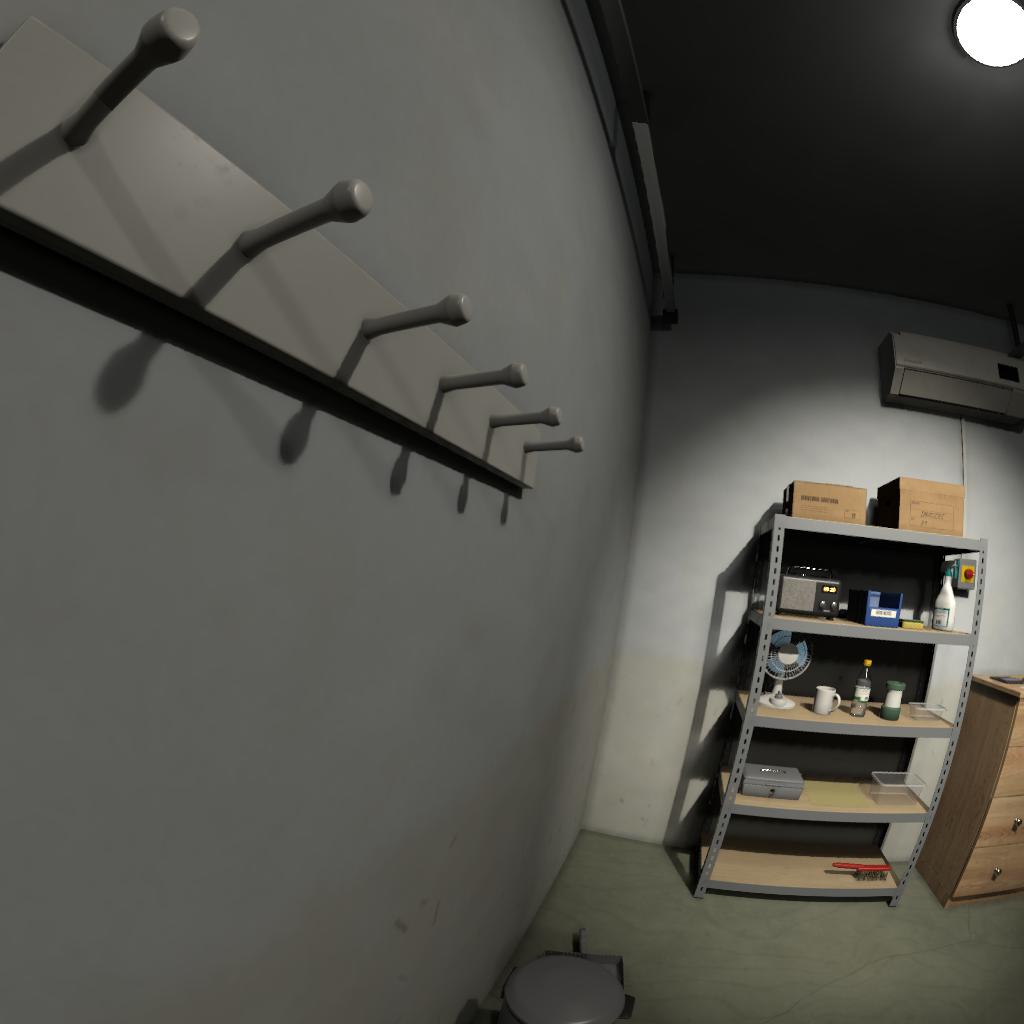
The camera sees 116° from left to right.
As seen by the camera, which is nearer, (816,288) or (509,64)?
(509,64)

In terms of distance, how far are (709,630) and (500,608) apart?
155.3 cm

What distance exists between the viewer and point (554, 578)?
99.3 centimetres

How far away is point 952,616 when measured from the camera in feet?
4.423

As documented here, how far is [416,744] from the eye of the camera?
0.519 meters

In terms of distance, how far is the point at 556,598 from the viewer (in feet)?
3.366

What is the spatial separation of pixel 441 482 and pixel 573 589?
28.10 inches

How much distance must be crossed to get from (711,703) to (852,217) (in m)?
2.094

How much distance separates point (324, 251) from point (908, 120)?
1815mm

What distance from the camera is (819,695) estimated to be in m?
1.525

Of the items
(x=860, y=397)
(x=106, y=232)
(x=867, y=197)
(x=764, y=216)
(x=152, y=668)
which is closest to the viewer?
(x=106, y=232)

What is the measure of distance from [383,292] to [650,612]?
6.370 ft

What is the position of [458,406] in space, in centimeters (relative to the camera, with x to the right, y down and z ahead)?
(-5.4, -10.6, 50.0)

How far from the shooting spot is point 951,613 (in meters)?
1.351

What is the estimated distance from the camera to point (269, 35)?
0.200 meters

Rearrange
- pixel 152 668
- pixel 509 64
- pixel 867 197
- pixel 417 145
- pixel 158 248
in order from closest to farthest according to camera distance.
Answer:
pixel 158 248
pixel 152 668
pixel 417 145
pixel 509 64
pixel 867 197

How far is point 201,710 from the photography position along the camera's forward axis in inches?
9.96

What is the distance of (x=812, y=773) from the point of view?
5.647 ft

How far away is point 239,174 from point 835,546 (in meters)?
2.246

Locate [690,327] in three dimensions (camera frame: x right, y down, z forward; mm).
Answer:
(834, -862, 2154)

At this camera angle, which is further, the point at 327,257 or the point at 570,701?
the point at 570,701

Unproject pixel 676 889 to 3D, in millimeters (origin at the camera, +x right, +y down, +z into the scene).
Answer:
(647, 1484, 1526)
